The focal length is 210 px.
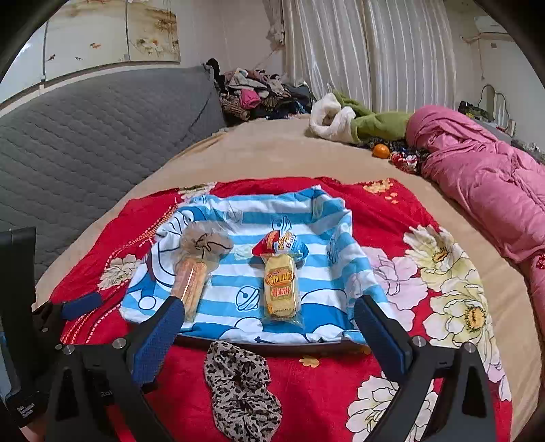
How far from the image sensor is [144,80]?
71.0 centimetres

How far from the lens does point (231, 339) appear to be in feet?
0.660

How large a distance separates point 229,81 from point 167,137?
1.087 metres

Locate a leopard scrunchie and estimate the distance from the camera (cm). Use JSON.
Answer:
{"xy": [240, 388], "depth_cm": 16.3}

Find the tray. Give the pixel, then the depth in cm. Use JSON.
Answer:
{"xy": [271, 345], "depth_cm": 19.2}

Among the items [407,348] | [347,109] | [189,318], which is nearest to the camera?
[407,348]

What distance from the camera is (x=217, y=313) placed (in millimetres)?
260

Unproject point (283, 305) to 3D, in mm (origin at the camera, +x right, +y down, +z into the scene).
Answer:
(14, 77, 230)

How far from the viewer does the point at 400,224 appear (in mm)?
322

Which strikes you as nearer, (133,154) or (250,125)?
(133,154)

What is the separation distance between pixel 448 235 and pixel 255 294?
349mm

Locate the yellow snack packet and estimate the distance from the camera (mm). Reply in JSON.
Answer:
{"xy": [280, 289], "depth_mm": 241}

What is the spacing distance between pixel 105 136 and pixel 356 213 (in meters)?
0.920

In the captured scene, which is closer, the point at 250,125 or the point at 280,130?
the point at 280,130

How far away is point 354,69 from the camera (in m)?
1.600

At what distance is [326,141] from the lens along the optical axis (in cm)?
83.5

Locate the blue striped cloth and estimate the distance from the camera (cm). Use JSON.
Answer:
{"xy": [327, 282], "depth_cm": 27.6}

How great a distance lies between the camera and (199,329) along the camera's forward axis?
213 millimetres

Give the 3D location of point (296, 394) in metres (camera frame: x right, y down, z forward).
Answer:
(0.026, 0.159, 0.168)

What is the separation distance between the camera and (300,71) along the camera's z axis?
1.817m

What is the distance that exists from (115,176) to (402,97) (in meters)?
2.798
